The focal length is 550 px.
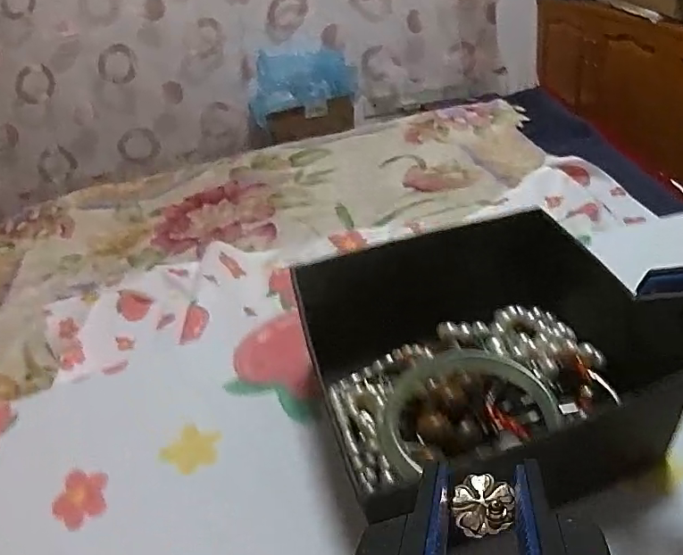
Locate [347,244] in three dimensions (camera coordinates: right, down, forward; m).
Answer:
(0.009, -0.051, 0.841)

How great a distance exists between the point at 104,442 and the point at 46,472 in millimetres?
39

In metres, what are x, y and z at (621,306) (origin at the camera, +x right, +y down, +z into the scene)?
(0.114, 0.011, 0.205)

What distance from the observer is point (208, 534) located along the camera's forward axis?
209 mm

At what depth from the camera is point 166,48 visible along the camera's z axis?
1771 mm

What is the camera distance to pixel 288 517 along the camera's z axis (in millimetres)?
210

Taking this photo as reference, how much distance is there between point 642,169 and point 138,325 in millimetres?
982

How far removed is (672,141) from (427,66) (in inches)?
37.59

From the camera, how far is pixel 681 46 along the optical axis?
130.9 centimetres

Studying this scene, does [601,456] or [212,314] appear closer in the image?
[601,456]

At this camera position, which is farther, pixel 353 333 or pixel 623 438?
pixel 353 333

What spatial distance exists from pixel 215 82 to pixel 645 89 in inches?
58.05

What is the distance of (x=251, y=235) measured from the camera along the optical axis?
39.78 inches

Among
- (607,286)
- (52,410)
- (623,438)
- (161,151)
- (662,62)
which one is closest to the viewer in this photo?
(623,438)

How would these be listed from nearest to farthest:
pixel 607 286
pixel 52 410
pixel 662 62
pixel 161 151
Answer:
pixel 607 286
pixel 52 410
pixel 662 62
pixel 161 151

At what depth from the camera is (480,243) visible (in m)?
0.261

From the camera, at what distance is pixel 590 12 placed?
1.681 m

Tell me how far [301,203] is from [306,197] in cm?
2.1

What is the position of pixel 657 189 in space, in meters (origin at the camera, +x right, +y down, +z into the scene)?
(0.591, -0.184, 0.919)

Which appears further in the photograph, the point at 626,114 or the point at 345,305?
the point at 626,114

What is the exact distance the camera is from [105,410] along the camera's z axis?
0.282 metres

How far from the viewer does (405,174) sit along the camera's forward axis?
112.2 centimetres

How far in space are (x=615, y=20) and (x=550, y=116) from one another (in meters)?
0.686
